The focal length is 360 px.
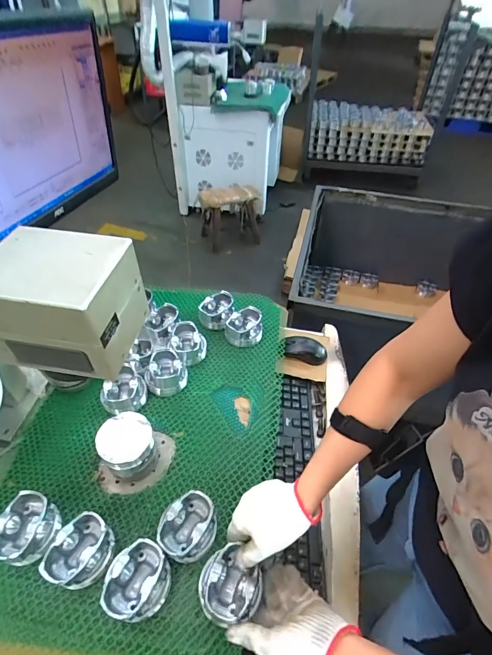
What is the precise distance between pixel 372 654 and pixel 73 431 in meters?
0.519

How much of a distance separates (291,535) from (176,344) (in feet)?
1.334

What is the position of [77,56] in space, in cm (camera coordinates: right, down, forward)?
(-28.7, -46.3, 60.6)

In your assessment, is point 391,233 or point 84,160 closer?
point 84,160

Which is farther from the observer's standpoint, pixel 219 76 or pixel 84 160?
pixel 219 76

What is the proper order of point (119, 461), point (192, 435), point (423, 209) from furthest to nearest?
point (423, 209) → point (192, 435) → point (119, 461)

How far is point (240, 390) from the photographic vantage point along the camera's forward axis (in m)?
0.686

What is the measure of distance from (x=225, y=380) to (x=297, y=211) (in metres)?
2.221

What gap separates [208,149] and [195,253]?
24.26 inches

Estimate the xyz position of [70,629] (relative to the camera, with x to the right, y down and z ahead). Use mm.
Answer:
(-219, 376, 443)

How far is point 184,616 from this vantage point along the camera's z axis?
45.0 cm

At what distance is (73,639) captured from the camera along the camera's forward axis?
0.438 meters

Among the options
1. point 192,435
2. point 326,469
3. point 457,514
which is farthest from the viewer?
point 192,435

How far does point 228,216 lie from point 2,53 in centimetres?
200.4

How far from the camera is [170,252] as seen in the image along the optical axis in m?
2.278

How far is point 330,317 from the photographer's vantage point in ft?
3.286

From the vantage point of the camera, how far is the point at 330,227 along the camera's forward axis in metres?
1.548

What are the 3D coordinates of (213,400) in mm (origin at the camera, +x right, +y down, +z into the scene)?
(-61, 135, 660)

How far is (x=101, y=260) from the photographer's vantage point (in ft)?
1.006

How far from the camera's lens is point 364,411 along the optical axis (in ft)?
1.348

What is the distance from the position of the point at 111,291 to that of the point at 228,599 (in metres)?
0.412

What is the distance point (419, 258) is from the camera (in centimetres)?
158.0

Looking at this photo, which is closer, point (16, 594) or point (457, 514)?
point (457, 514)
